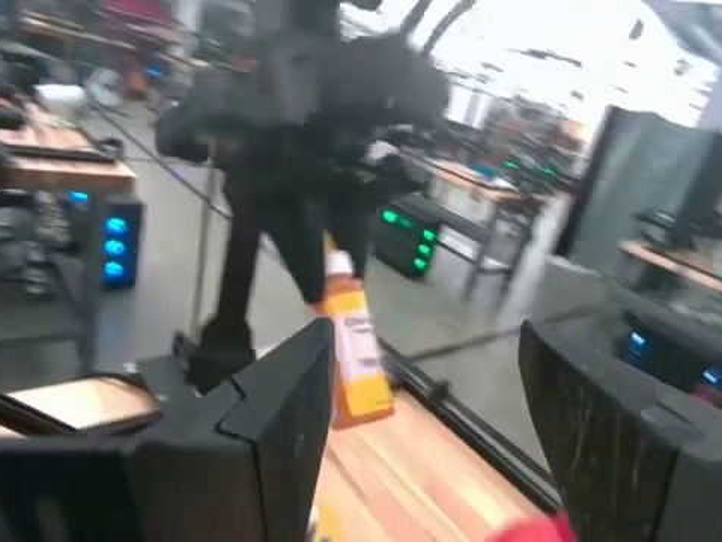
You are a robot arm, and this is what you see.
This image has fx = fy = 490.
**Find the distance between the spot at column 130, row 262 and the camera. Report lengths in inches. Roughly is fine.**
Around 98 in.

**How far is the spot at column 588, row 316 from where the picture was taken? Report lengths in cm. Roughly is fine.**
Around 402 cm.

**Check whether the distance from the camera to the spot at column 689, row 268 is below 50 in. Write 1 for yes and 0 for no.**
0

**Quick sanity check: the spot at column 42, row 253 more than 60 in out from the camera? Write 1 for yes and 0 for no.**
1

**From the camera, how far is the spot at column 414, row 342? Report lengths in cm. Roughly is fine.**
Around 293 cm.

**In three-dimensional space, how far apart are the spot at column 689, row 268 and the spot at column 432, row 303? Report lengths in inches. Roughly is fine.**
Around 64 in.

